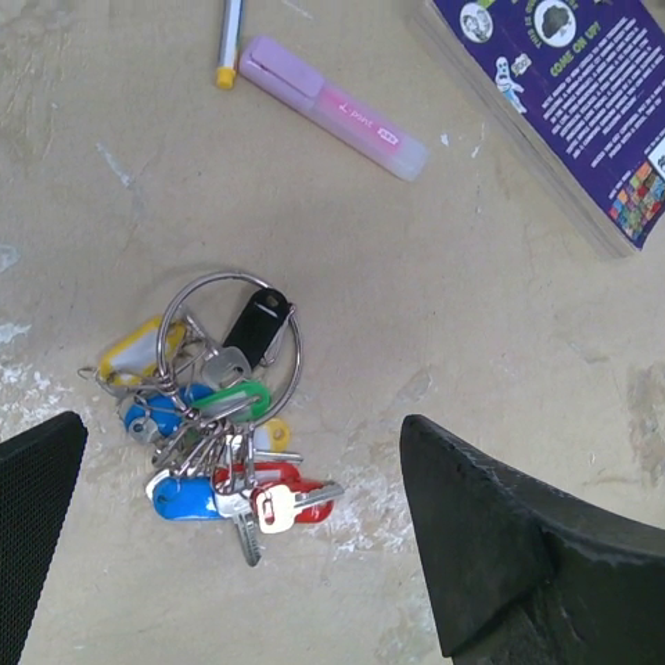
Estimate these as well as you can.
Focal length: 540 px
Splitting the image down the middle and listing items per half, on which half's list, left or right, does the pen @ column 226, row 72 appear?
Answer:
Left.
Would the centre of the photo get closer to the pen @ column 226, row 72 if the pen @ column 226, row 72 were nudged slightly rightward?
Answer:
Yes.
